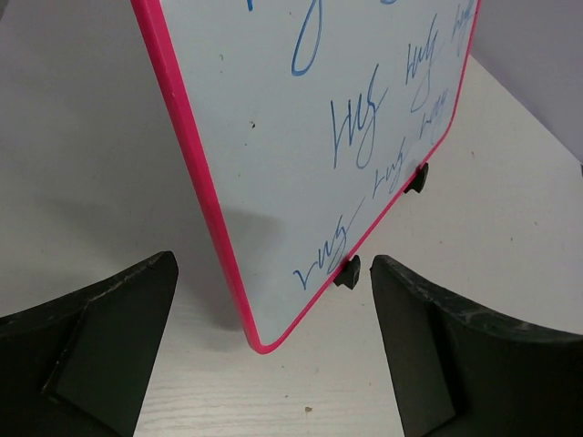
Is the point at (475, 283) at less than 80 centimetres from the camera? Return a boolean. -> True
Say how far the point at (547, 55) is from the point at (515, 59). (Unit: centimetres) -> About 4.1 centimetres.
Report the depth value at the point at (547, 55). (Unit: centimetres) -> Estimated at 53.3 centimetres.
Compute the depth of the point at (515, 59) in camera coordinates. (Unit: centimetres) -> Around 54.8 centimetres.
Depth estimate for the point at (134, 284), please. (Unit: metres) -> About 0.113 metres from the camera.
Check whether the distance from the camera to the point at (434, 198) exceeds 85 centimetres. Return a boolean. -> False
